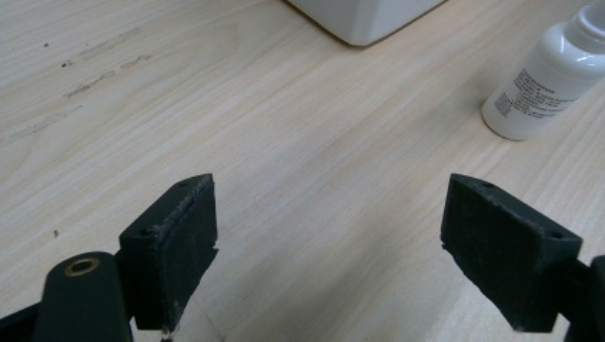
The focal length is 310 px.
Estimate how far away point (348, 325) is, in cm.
12.4
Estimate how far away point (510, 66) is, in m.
0.199
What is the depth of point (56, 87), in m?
0.176
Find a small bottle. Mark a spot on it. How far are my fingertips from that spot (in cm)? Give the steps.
Where the fingertips would meet: pixel (330, 188), depth ≈ 11.2 cm
Small bottle: pixel (561, 69), depth ≈ 12.9 cm
Ahead = object depth − fingertip depth = 12.9 − 11.2 = 1.7 cm
Right of the fingertips ≈ 9.9 cm
Down from the fingertips ≈ -4.9 cm
Distance = √(ahead² + right² + down²) = √(1.7² + 9.9² + (-4.9)²) = 11.2 cm
